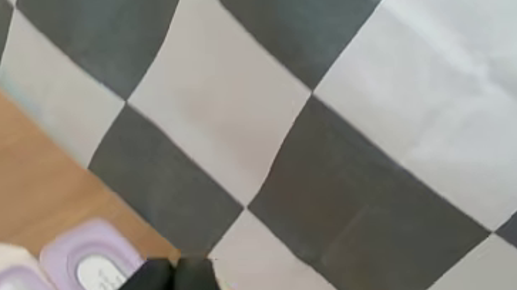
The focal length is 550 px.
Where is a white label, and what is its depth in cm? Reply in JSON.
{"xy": [100, 276], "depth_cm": 34.9}
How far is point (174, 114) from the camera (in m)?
0.48
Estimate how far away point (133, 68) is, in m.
0.48
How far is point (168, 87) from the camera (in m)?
0.47
